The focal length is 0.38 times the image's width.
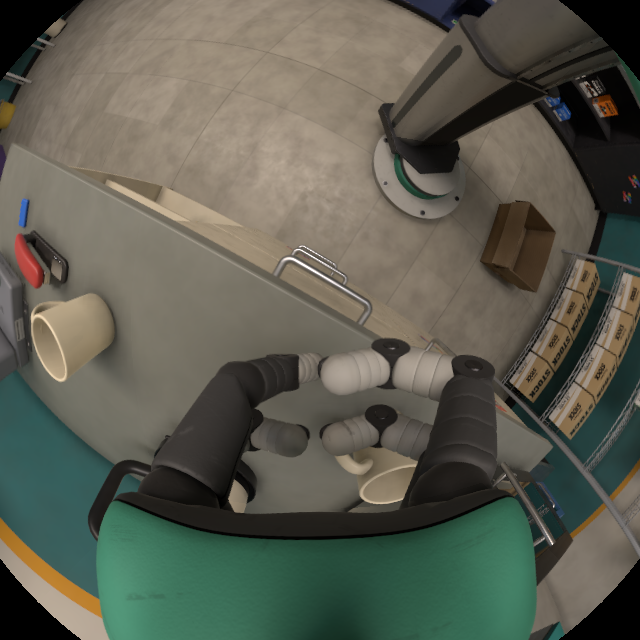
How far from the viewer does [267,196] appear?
3.104ft

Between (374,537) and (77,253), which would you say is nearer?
(374,537)

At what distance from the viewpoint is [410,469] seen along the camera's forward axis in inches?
9.34

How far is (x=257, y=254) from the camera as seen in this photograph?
413 mm

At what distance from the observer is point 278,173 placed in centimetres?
91.2

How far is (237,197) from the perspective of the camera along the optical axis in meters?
0.939

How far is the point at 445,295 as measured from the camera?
1.129m

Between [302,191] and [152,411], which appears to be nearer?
[152,411]

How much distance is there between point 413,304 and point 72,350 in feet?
4.030

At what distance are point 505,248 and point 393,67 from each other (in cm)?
109.8

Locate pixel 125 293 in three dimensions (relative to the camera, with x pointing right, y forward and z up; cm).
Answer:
(-22.8, 21.6, 3.1)

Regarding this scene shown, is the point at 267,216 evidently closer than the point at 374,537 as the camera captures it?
No

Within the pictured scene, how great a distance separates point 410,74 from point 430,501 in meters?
1.541

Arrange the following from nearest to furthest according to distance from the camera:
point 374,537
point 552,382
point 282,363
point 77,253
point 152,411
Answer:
point 374,537 < point 282,363 < point 77,253 < point 152,411 < point 552,382

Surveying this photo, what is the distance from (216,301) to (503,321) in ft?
5.188

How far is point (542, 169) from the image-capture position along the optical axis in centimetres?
85.5

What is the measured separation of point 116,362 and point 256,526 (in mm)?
352

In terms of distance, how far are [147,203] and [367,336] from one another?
2.355ft

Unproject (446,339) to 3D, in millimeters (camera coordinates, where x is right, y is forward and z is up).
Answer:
(707, 1215, -109)

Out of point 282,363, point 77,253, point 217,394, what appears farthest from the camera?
point 77,253

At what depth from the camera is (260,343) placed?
24.3cm

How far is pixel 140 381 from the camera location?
25.7 cm

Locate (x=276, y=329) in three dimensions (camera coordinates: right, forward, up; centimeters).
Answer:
(-4.4, 23.8, -1.0)
